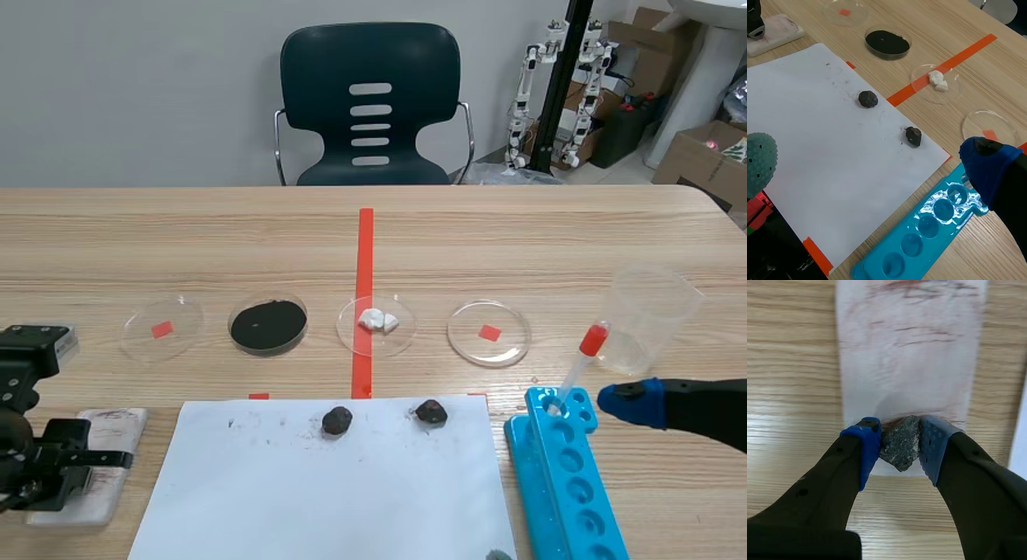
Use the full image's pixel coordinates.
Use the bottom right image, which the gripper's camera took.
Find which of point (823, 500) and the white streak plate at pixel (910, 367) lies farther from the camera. the white streak plate at pixel (910, 367)
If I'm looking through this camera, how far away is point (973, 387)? 12.1 centimeters
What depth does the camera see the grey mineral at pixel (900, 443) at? 12.8 centimeters
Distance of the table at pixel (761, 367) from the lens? 11.8 centimeters
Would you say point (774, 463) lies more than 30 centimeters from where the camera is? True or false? false
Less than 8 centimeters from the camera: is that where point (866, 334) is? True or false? false
